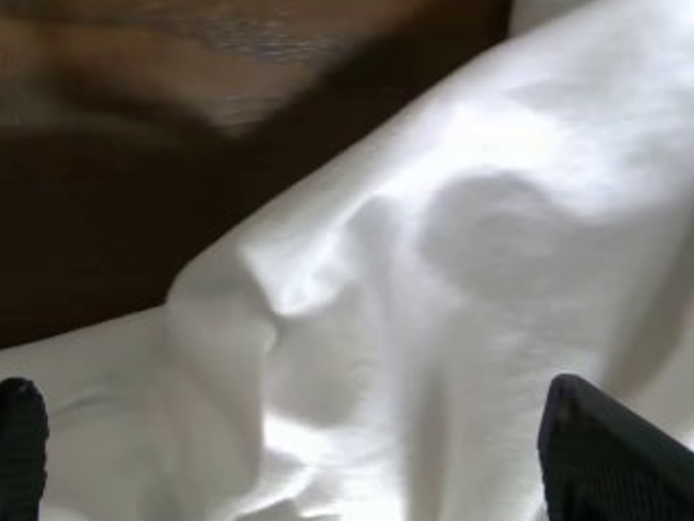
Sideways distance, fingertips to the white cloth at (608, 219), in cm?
The lateral offset of the white cloth at (608, 219) from the gripper fingertips is 6.8 cm right.
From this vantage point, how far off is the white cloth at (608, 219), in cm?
The distance between the lens and the white cloth at (608, 219) is 14.3 cm.
